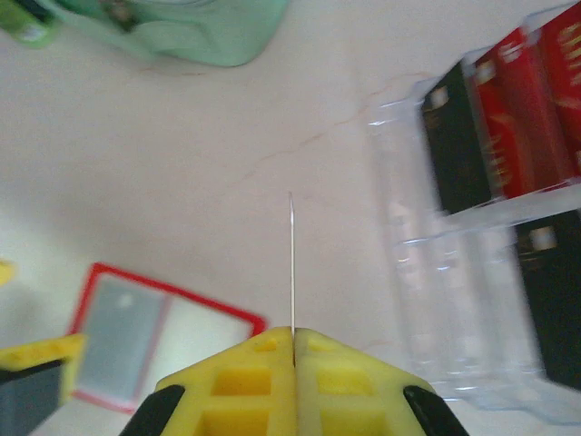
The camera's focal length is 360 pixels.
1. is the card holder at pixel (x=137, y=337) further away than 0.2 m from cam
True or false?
True
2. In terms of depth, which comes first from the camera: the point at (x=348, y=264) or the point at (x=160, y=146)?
The point at (x=348, y=264)
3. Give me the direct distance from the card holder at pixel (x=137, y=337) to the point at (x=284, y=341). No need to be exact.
0.26 m
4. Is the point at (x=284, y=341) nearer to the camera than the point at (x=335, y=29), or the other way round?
The point at (x=284, y=341)
